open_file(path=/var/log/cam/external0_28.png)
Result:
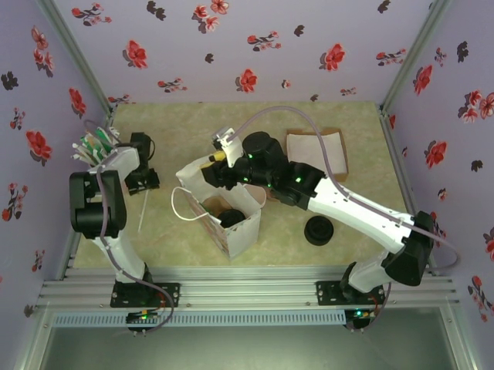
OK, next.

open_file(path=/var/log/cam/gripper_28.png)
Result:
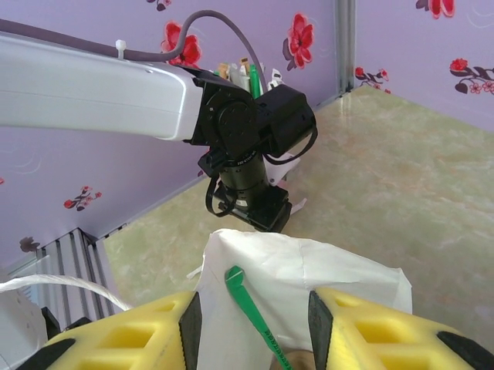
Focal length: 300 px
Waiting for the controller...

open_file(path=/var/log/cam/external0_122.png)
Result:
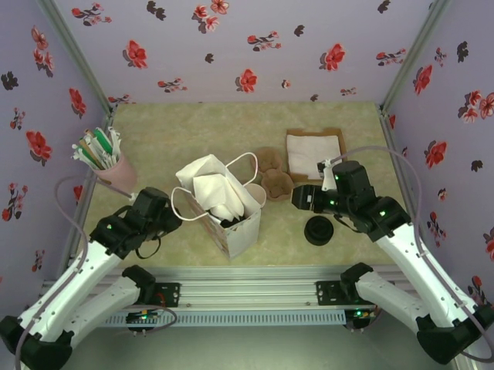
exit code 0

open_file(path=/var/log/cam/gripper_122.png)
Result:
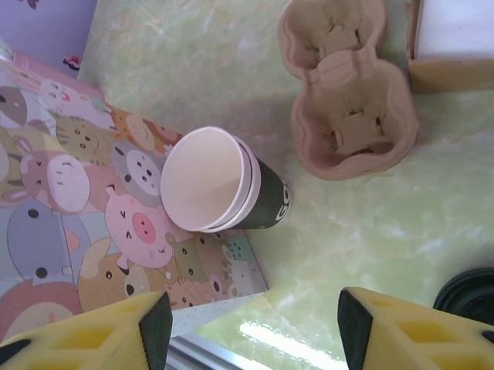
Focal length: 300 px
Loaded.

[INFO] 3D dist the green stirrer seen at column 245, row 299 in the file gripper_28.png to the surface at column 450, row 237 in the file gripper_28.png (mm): 354
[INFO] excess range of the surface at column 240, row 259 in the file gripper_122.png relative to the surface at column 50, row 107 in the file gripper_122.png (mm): 91
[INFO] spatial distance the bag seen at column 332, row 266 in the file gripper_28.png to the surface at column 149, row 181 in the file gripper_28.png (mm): 558
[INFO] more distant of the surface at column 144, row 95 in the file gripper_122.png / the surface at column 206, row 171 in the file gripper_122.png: surface at column 144, row 95 in the file gripper_122.png
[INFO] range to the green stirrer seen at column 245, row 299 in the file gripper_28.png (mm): 234
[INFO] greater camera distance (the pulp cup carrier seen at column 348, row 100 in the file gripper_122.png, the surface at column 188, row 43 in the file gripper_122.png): surface at column 188, row 43 in the file gripper_122.png
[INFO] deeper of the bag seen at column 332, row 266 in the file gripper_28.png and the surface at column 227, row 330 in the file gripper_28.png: surface at column 227, row 330 in the file gripper_28.png
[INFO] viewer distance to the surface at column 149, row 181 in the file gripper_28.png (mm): 662
